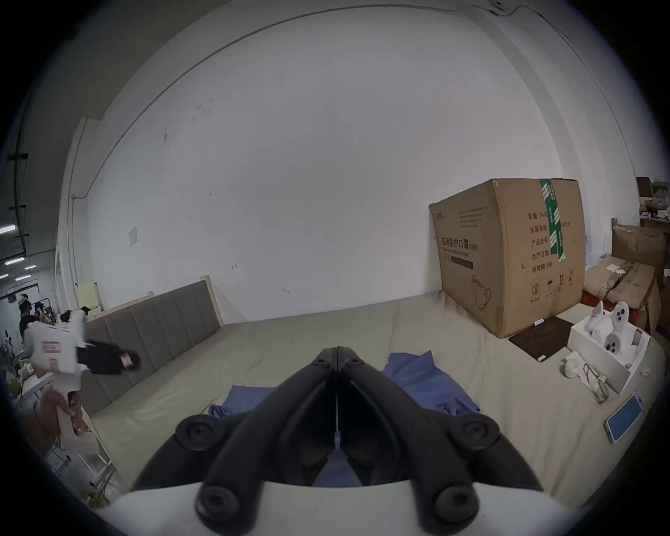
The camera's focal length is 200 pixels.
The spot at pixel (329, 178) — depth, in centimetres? approximately 105.8 centimetres
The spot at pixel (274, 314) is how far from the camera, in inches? approximately 48.9 inches
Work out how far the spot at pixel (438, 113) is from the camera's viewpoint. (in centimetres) approximately 87.7 centimetres
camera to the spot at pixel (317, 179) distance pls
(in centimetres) approximately 106.8 centimetres
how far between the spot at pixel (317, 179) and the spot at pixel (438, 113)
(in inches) approximately 35.2 inches
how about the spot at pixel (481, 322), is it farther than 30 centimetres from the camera yes
